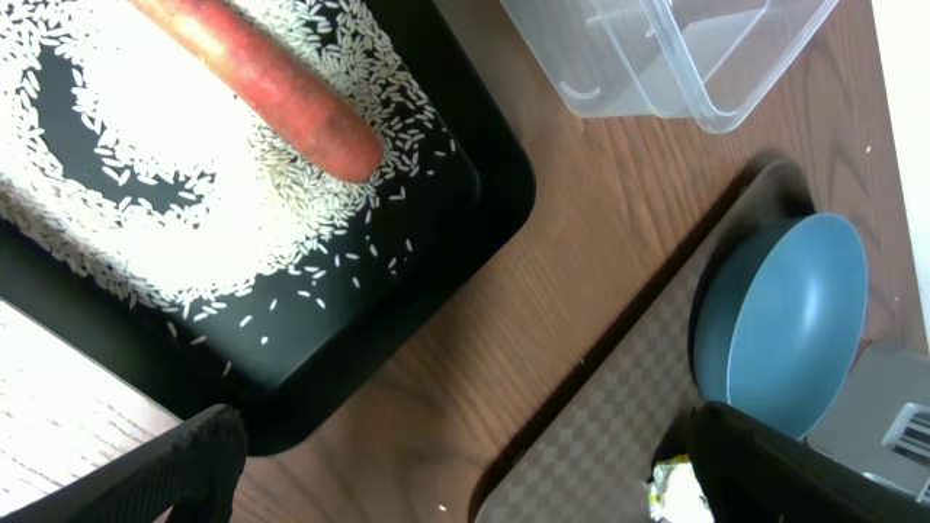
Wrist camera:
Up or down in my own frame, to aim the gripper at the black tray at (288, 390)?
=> down
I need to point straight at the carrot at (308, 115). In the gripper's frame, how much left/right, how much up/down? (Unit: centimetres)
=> left 6.4, up 4.2
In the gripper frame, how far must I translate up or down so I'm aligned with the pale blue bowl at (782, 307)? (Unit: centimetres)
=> down 15.3
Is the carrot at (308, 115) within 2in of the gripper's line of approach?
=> nope
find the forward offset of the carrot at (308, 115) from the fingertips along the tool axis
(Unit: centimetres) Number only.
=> 12.6
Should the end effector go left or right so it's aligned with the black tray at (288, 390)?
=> left
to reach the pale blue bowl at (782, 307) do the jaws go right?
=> yep
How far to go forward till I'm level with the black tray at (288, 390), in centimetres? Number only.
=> 10.8
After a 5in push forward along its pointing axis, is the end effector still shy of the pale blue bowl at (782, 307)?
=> yep
